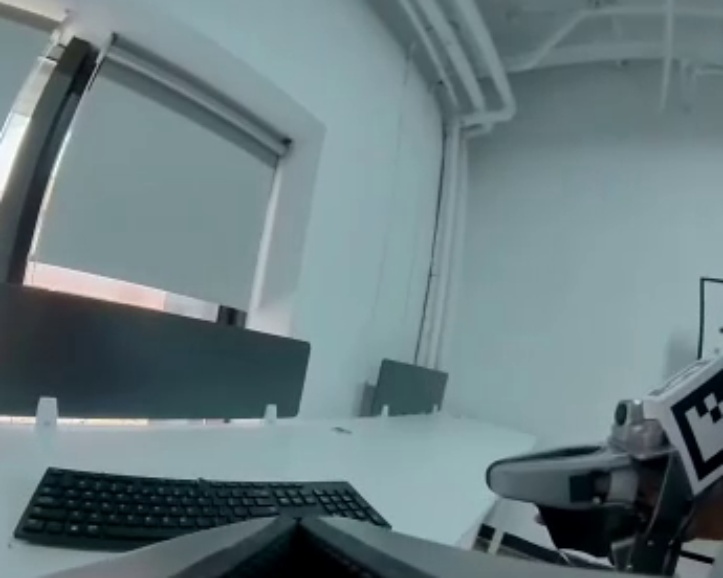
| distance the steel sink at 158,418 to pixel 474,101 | no steel sink in this image |
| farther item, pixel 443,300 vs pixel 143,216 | pixel 443,300 |
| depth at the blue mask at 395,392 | no blue mask in this image |
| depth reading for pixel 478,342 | 1.966 m |
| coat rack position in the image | not found |
